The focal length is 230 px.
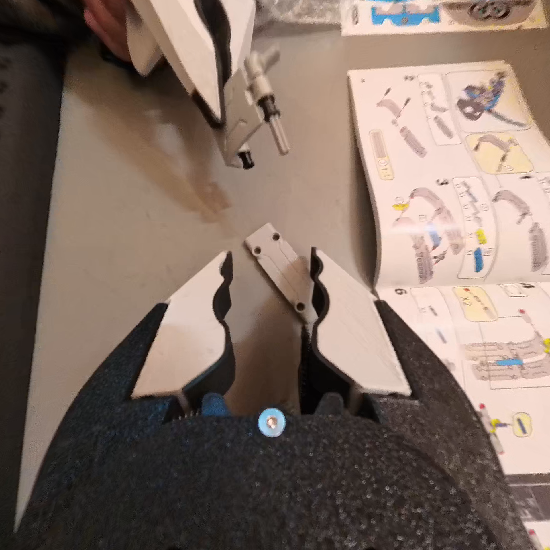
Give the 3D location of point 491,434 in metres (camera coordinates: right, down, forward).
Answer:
(0.126, 0.092, 0.134)

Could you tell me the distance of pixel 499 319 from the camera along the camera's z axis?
0.461ft

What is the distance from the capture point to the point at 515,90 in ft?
0.58

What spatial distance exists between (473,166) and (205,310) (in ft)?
0.64

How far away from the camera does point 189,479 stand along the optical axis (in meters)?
0.04

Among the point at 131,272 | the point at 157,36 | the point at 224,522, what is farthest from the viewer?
the point at 131,272

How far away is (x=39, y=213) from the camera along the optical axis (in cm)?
17.0

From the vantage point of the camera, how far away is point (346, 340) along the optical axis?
0.08 m

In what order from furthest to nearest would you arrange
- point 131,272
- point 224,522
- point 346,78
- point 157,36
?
point 346,78, point 131,272, point 157,36, point 224,522

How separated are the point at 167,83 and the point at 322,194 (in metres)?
0.16

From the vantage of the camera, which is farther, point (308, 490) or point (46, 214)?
point (46, 214)

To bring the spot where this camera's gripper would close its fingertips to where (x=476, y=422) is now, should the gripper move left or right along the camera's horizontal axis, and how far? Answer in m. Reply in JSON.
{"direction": "right", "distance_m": 0.049}

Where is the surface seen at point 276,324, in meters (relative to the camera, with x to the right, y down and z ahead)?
(0.001, 0.034, 0.157)

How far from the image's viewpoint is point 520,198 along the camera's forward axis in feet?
0.47

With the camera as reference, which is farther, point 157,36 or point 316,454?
point 157,36

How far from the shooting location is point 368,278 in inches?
6.35

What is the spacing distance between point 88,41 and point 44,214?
0.538ft

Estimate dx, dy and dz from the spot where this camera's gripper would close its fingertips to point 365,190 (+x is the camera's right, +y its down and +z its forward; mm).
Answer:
(68, -48, 20)

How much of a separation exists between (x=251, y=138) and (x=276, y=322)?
144 mm

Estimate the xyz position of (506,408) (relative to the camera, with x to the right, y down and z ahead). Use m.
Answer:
(0.135, 0.078, 0.134)

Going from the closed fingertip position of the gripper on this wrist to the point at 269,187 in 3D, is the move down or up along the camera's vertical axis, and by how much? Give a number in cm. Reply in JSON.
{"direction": "up", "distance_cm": 5.1}

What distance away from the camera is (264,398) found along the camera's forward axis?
0.15 metres

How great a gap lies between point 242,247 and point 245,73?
3.81 inches

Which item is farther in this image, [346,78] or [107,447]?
[346,78]

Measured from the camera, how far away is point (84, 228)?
0.568ft

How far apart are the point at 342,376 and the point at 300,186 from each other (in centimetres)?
14.6

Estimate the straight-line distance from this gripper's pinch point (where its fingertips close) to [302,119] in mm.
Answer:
116
